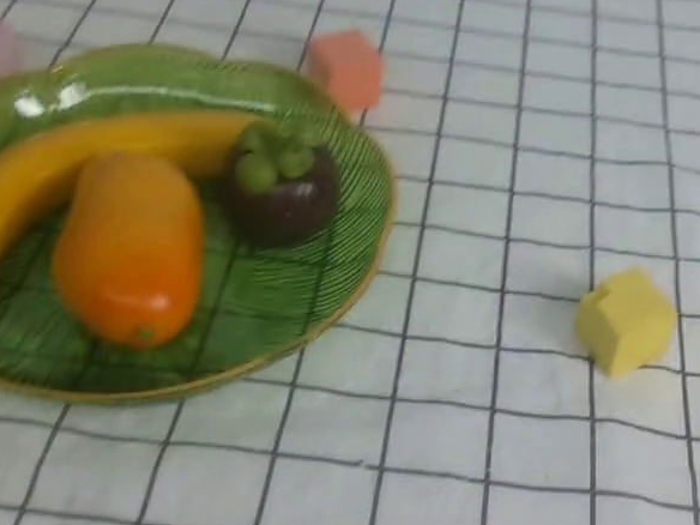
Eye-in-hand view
### Give the depth of point (258,58) relative to the camera. Use millimeters. No need to be exact.
722 mm

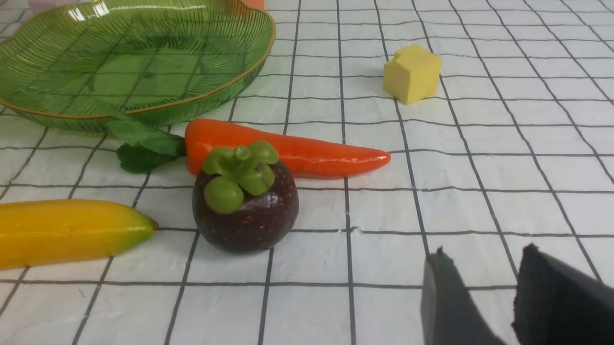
### Give the depth of point (365,90) relative to the camera. Use millimeters. No need to be exact.
424 mm

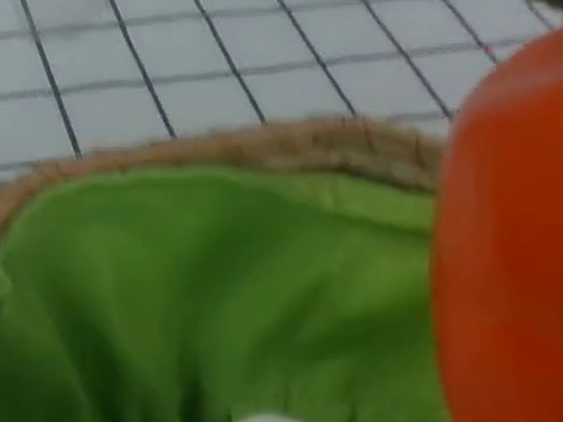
### Give the depth of point (355,152) relative to the camera. Use millimeters. No need to be exact.
289 mm

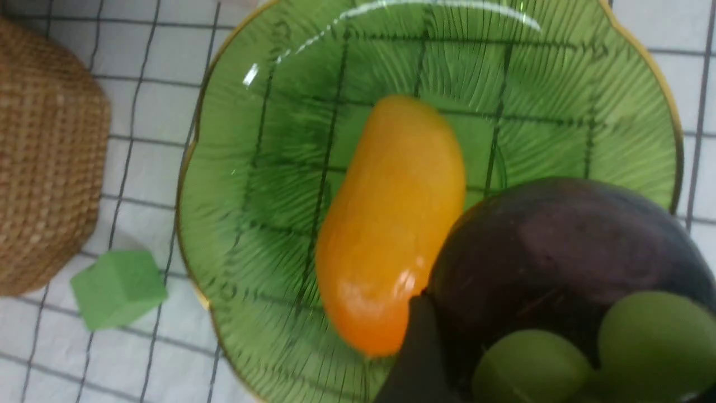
### Give the depth of point (307,131) relative to the camera. Use millimeters. No need to be exact.
321 mm

